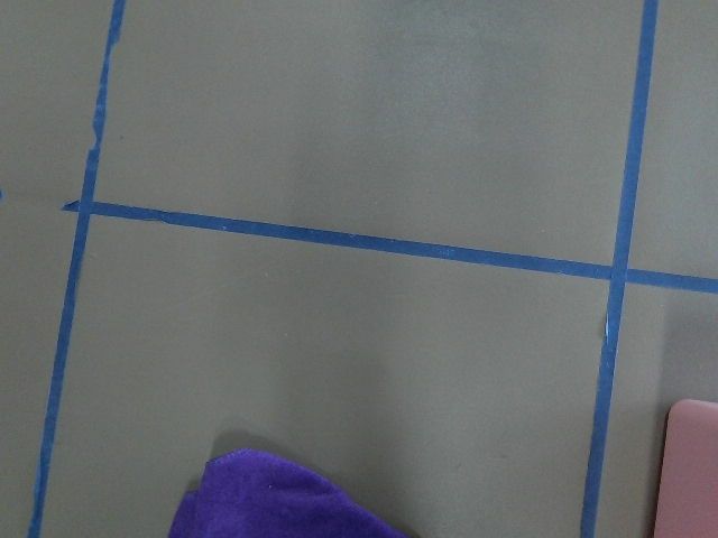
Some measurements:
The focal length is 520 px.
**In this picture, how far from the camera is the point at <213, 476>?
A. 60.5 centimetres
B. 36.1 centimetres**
B

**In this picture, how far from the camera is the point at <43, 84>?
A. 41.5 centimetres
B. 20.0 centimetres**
A

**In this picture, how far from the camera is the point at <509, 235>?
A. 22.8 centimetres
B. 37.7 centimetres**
B

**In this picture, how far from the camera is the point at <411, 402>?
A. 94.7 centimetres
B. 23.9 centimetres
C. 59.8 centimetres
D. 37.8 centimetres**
D

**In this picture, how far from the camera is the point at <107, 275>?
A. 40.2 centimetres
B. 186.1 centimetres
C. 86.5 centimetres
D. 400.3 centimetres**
A

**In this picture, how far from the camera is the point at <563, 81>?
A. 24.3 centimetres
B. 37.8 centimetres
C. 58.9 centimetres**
B

